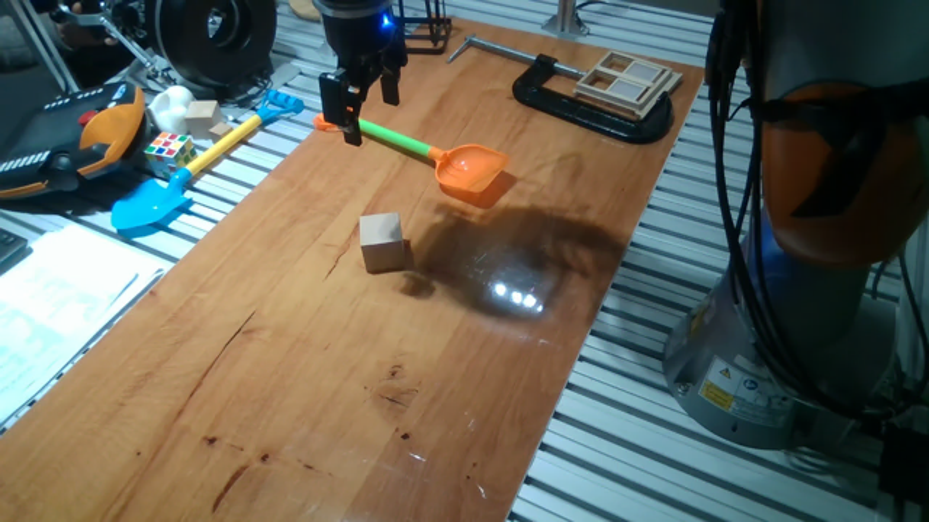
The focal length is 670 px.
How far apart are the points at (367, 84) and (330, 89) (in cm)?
5.1
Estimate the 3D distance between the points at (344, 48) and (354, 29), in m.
0.027
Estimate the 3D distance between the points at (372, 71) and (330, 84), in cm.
5.7
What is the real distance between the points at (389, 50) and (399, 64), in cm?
2.1
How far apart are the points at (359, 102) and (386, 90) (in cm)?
9.6
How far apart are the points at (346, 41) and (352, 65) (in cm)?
2.9
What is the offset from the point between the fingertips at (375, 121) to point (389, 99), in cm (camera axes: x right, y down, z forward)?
1.6, -3.3, 2.3
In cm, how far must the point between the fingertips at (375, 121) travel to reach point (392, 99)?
4.3
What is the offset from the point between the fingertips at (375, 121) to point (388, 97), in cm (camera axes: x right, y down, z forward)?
1.4, -3.4, 2.2
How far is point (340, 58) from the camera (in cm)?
73.3
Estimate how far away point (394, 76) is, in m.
0.827
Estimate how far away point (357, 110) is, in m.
0.766
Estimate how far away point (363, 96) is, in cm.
76.0
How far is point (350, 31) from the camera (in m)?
0.703
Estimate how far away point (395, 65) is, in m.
0.803
